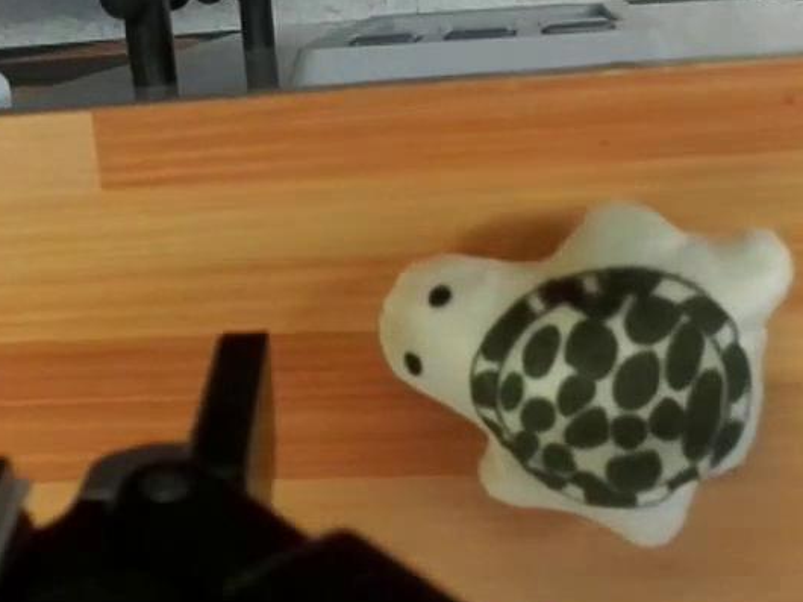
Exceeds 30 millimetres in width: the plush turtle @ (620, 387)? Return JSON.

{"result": true}

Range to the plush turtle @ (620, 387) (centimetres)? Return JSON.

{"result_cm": 18}

